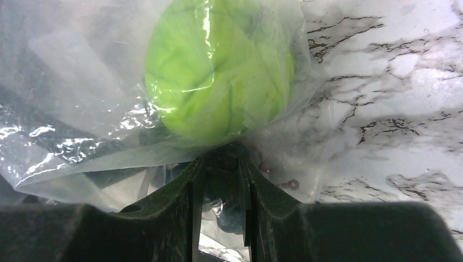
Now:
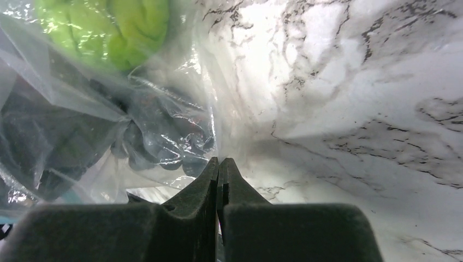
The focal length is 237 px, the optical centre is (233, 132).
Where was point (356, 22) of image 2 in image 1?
[358, 119]
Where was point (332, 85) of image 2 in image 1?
[331, 152]
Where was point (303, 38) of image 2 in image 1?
[316, 117]
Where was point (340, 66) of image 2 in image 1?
[341, 142]
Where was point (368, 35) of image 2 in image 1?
[365, 129]
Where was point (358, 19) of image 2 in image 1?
[360, 118]
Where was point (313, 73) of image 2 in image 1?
[318, 141]
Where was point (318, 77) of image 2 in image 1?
[322, 145]
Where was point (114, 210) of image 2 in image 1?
on the gripper
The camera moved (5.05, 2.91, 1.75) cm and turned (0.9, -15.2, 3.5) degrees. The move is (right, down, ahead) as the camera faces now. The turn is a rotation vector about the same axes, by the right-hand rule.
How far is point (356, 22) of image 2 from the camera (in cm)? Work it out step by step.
Match in image 1: (358, 119)
Lens distortion: small
With the camera's turn undone = (358, 119) rotated by (-0.9, 15.2, -3.5) degrees = (453, 109)
Parallax in x = 453 - 356 = 97 px
Pixels from centre = 453 - 233 = 220 px
Depth = (focal length * move right - pixels from centre * move ahead) / parallax = (237 * 5.05 - 220 * 1.75) / 97 = (1196.85 - 385) / 97 = 811.85 / 97 = 8.4 cm
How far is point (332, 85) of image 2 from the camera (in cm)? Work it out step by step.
Match in image 1: (331, 152)
Lens distortion: small
With the camera's turn undone = (331, 152) rotated by (-0.9, 15.2, -3.5) degrees = (418, 150)
Parallax in x = 418 - 332 = 86 px
Pixels from centre = 418 - 233 = 185 px
Depth = (focal length * move right - pixels from centre * move ahead) / parallax = (237 * 5.05 - 185 * 1.75) / 86 = (1196.85 - 323.75) / 86 = 873.1 / 86 = 10.2 cm
